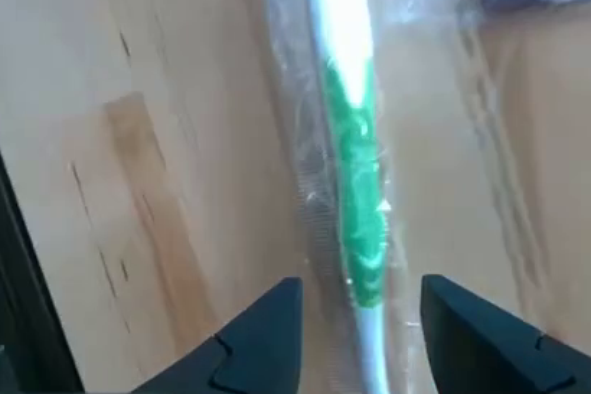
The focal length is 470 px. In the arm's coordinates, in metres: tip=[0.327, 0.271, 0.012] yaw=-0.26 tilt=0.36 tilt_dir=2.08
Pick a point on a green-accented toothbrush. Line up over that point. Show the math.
Green-accented toothbrush: pixel (350, 199)
Going straight down, the gripper lands at: (370, 291)
Offset right in the image: about -0.005 m
Offset up in the image: about 0.022 m
Image right, in the arm's axes = (cos(yaw), sin(yaw)) = (cos(-0.26), sin(-0.26)) = (0.966, -0.257)
Image up, in the arm's axes = (-sin(yaw), cos(yaw)) = (0.257, 0.966)
Move = offset right * image right + offset up * image up = -0.005 * (0.966, -0.257) + 0.022 * (0.257, 0.966) = (0.001, 0.023) m
New position = tip + move = (0.327, 0.271) + (0.001, 0.023) = (0.328, 0.294) m
Length of the move = sqrt(0.001^2 + 0.023^2) = 0.023 m
Lined up before moving (within 0.02 m)? 0.023 >= 0.02, so no
